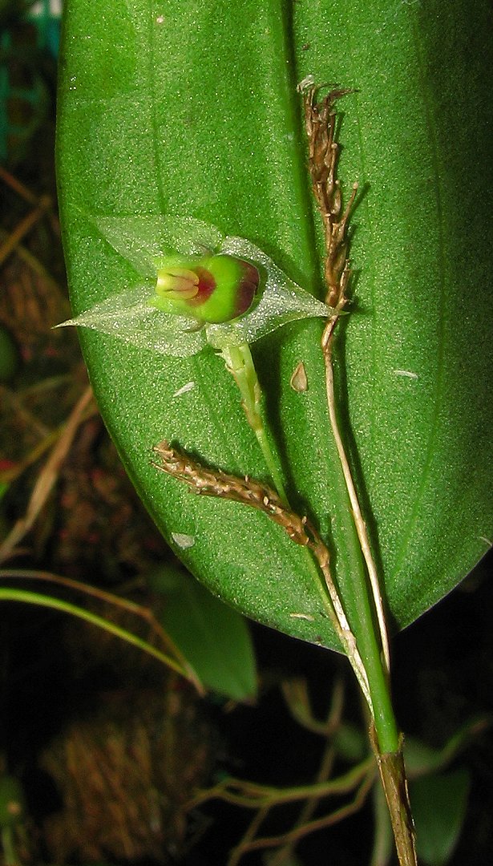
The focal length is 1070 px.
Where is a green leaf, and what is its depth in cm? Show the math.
Position in the image: (207, 633)
Edge pixels: (162, 567), (252, 697)
Span in pixels = √((252 - 162)² + (697 - 567)²) = 158 px
Physical span ≈ 1.3 cm
Distance from the camera = focal length · physical span / span in pixels = 1070 · 1.3 / 158 = 8.8 cm
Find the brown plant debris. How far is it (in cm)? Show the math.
Position in the image: (329, 187)
Edge pixels: (318, 87), (341, 306)
Span in pixels = √((341 - 318)² + (306 - 87)²) = 220 px
Physical span ≈ 1.2 cm
Distance from the camera = focal length · physical span / span in pixels = 1070 · 1.2 / 220 = 5.8 cm
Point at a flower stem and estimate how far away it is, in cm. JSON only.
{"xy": [252, 405], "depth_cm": 5.9}
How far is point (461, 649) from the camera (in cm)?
10.5
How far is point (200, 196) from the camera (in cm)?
6.0
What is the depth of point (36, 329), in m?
0.111
